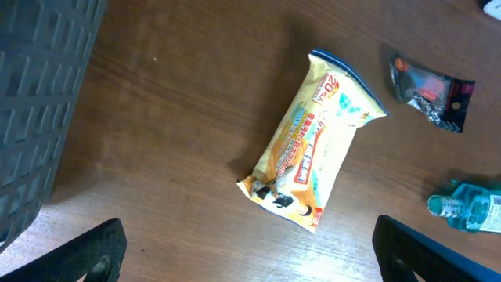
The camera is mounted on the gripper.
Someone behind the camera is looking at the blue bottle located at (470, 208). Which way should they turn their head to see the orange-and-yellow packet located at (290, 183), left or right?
Left
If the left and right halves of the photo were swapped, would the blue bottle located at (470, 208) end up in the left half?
Yes
